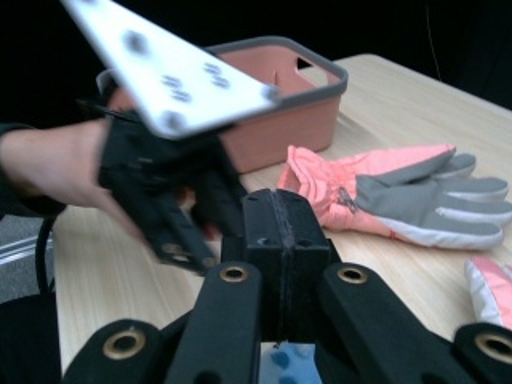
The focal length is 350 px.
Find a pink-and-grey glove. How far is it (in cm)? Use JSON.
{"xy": [397, 192], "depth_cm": 31.0}
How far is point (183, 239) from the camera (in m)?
0.180
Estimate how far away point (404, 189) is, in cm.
31.3
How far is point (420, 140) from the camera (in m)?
0.438
